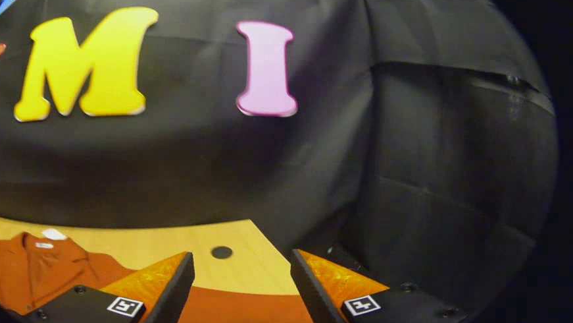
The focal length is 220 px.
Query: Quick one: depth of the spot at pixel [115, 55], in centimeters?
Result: 29.9cm.
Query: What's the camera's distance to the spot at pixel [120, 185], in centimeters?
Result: 40.1cm.
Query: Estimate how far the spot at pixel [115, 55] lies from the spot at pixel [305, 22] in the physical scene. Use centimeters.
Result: 57.0cm.
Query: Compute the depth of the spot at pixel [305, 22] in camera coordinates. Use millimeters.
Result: 554mm.
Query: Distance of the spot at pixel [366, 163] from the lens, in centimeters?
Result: 79.1cm.
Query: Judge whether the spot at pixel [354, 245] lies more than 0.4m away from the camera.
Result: Yes.
